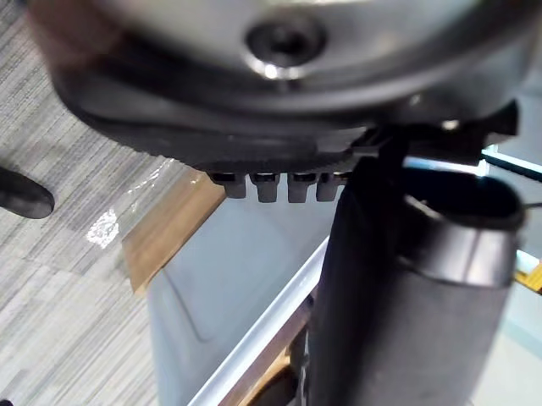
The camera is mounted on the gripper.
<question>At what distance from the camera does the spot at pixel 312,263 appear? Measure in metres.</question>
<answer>0.373 metres</answer>
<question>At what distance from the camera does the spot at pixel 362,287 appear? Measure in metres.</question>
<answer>0.052 metres</answer>
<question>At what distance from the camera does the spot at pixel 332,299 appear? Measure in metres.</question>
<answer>0.062 metres</answer>
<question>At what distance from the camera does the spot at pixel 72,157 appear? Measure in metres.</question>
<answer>0.590 metres</answer>
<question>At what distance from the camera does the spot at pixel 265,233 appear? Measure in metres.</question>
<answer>0.449 metres</answer>
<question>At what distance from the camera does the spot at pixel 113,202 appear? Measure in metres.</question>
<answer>0.690 metres</answer>
